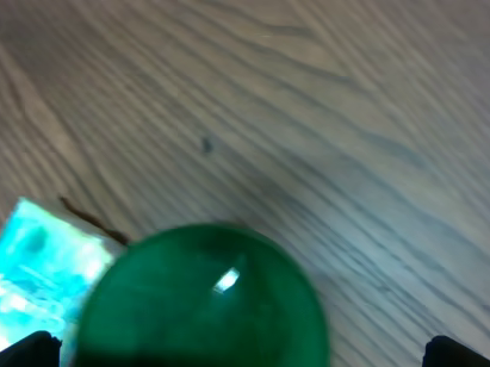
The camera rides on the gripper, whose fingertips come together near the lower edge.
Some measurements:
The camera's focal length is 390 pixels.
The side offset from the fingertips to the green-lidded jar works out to 1.2 cm to the left.
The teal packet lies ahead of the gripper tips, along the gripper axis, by 6.2 cm.
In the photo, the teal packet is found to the left of the gripper.
